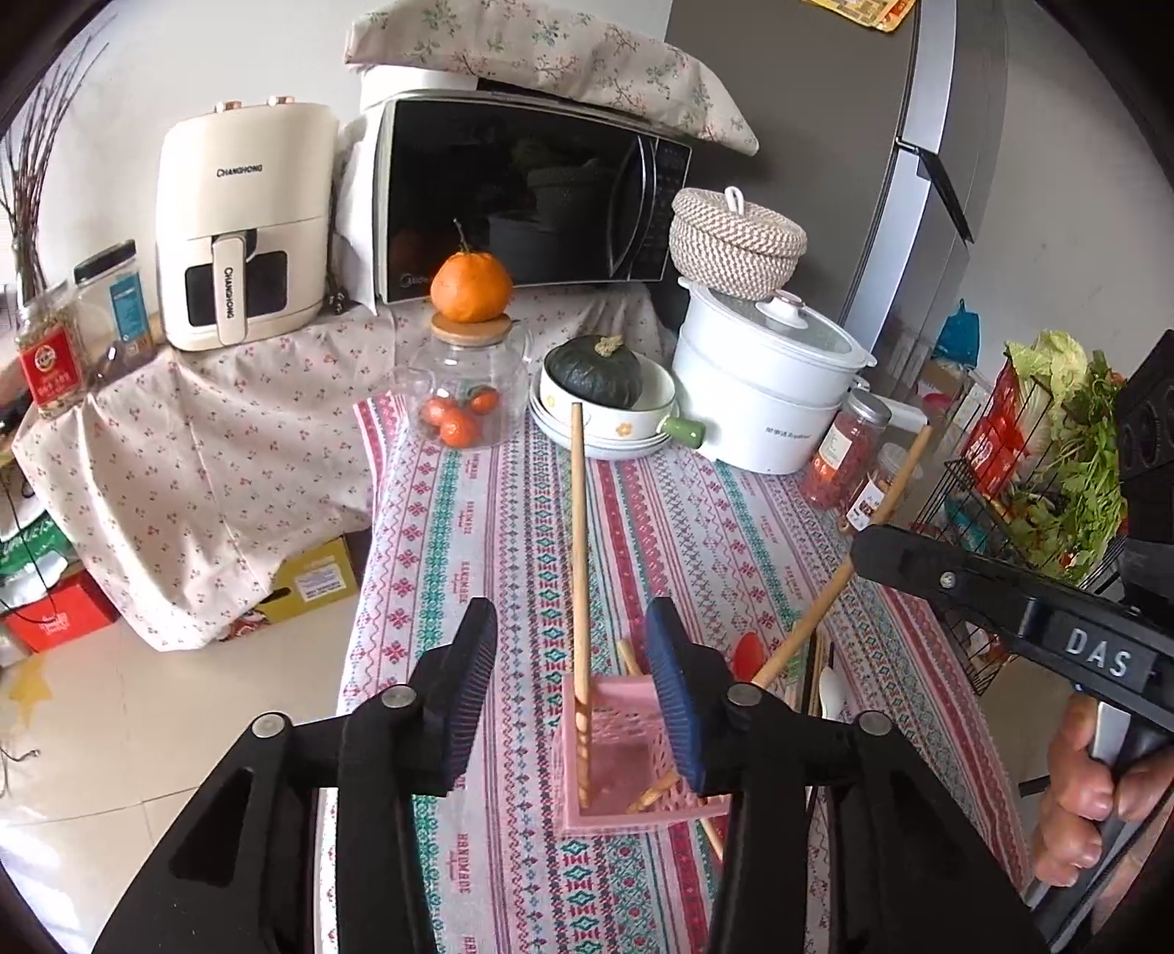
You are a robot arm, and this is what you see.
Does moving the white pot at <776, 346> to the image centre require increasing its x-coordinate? No.
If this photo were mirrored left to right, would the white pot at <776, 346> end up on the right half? No.
